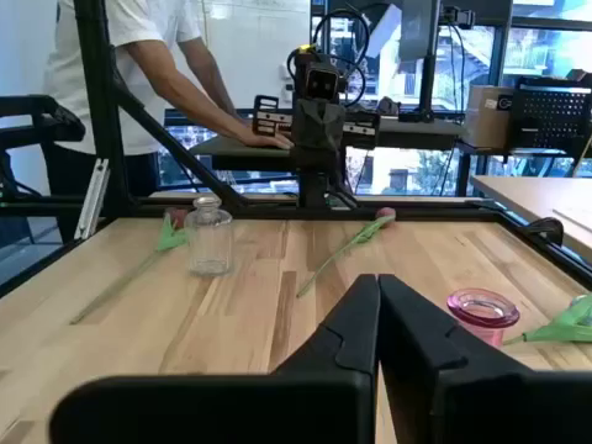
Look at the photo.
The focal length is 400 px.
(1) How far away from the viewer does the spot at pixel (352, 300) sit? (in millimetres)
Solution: I'd estimate 85 millimetres.
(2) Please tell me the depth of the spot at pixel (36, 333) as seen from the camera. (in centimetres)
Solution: I'd estimate 43.2 centimetres.
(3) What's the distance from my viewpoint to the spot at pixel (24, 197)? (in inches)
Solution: Maybe 32.8 inches.
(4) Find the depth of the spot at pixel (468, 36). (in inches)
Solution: About 132.6 inches.
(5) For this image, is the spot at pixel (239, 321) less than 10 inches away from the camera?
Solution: No
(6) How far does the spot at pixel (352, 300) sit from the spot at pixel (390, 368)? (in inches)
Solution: They're about 0.7 inches apart.
